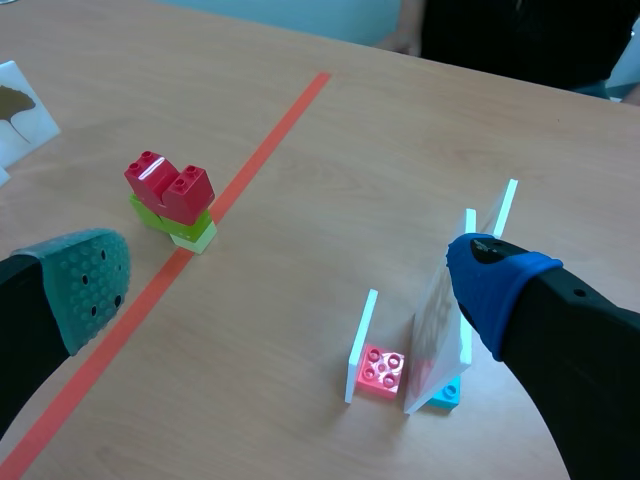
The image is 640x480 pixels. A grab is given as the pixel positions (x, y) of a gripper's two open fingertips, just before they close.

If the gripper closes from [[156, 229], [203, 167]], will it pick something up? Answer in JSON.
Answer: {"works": true}

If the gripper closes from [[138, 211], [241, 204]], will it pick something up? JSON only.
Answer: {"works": false, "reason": "slips"}

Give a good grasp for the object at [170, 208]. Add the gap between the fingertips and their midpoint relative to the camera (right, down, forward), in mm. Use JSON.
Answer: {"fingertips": [[127, 192], [219, 195]], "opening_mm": 85, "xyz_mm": [-137, -40, 350]}

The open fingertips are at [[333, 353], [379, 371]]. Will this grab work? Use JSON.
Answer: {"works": true}

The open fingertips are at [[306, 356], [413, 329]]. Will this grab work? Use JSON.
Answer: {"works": false, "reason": "blocked"}

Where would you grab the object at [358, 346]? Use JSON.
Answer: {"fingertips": [[341, 337], [380, 348]]}

